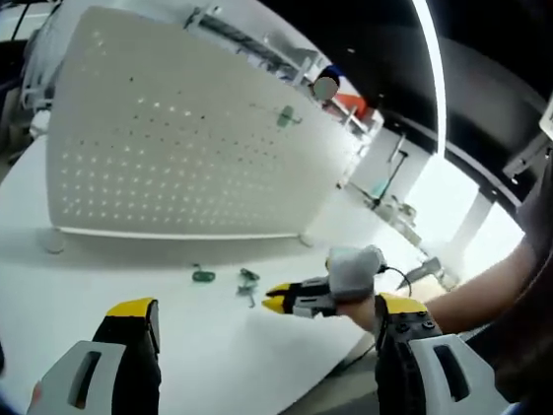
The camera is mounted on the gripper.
Question: How much distance separates the camera from point 363,162? Round it.
Answer: It's 198 inches away.

Question: How much distance separates the camera from the white perforated panel at 177,138? Round it.
Answer: It's 11 inches away.

Question: How much distance separates the camera from point 134,120? Round it.
Answer: It's 9 inches away.

Question: How much distance separates the camera from point 278,262? Round it.
Answer: It's 21 inches away.

Question: How much distance separates the camera from point 426,234? Round it.
Answer: It's 164 inches away.

Question: How much distance separates the camera from point 92,177? Round it.
Answer: It's 9 inches away.

